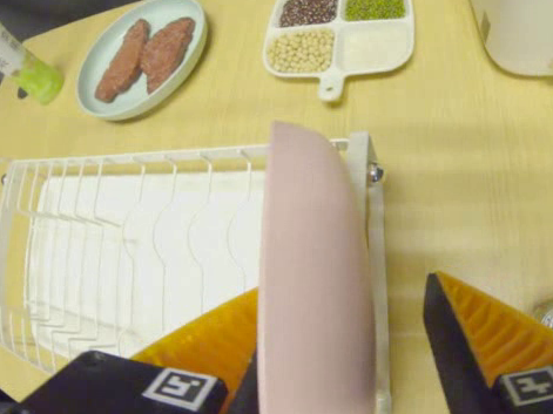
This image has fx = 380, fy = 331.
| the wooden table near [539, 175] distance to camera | 10.4 inches. |
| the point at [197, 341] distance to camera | 4.4 inches. |
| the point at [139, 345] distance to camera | 13.6 inches. |
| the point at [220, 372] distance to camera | 3.8 inches. |
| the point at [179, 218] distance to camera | 14.5 inches. |
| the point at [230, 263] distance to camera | 13.5 inches. |
